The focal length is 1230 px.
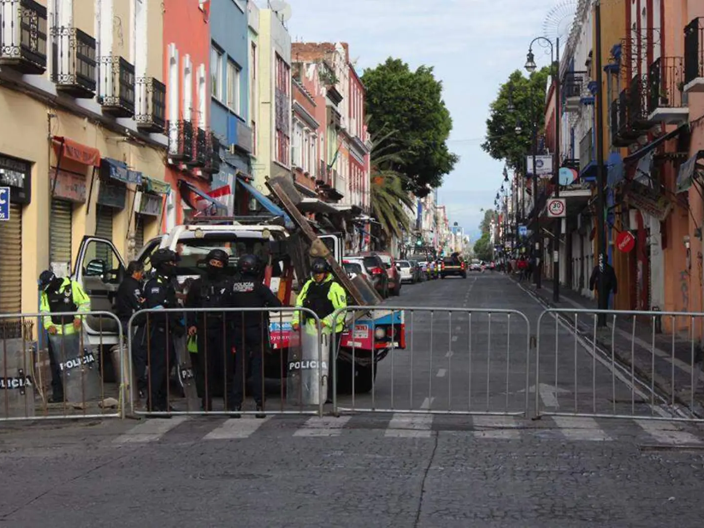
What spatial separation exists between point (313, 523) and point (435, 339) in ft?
20.0

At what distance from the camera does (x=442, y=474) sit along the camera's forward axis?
880cm

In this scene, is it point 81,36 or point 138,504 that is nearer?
point 138,504

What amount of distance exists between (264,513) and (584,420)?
5.77 metres

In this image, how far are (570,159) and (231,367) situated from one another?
128ft

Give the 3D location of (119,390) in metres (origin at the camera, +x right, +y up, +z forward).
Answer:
(-2.38, -1.30, 12.63)

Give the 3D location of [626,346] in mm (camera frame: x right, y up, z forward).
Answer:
(3005, -908, 13565)

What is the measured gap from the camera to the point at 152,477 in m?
8.70

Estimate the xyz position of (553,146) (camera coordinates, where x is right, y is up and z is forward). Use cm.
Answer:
(1122, 654, 6888)

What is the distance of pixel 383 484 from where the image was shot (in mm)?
8354

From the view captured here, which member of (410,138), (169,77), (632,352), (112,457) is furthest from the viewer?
(410,138)

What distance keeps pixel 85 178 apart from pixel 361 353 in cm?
1187

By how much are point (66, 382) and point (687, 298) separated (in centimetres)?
1665

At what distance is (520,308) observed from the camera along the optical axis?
3821cm

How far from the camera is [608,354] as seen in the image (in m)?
13.8

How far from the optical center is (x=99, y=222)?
1001 inches

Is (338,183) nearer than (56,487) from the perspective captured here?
No

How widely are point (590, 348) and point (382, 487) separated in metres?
6.08

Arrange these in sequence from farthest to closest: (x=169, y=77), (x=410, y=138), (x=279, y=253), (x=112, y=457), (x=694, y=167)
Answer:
(x=410, y=138)
(x=169, y=77)
(x=694, y=167)
(x=279, y=253)
(x=112, y=457)

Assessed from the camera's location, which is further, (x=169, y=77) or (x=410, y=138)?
(x=410, y=138)

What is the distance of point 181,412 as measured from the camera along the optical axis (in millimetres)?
12513

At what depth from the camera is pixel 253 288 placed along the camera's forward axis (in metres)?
12.7

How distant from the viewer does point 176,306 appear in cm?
1360
